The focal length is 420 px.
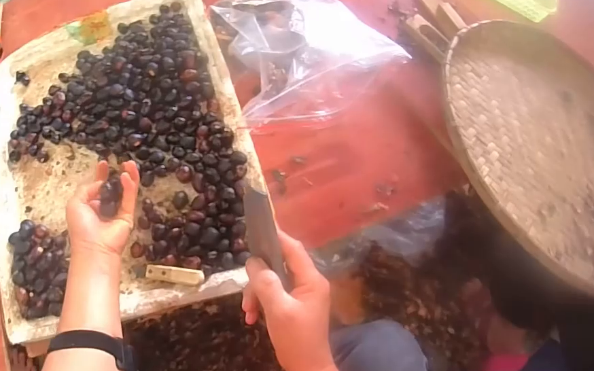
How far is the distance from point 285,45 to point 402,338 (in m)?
0.453

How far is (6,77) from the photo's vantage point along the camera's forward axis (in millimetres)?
692

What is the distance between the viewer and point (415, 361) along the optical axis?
43.2 cm

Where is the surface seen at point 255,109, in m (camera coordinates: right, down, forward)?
(-0.060, -0.117, 0.634)

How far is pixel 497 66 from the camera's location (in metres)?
0.715

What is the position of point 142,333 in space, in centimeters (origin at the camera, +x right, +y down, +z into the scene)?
(-35.9, 34.9, 89.2)

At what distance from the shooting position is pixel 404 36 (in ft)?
2.403

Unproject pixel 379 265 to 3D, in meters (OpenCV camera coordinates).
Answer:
(0.193, 0.176, 0.935)

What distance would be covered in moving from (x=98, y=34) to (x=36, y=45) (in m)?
0.141

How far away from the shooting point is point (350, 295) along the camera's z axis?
945 mm

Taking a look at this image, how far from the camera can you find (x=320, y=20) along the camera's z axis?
23.79 inches

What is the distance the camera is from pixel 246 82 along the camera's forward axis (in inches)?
27.56

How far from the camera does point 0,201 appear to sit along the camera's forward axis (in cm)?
58.2

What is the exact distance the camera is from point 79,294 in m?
0.396
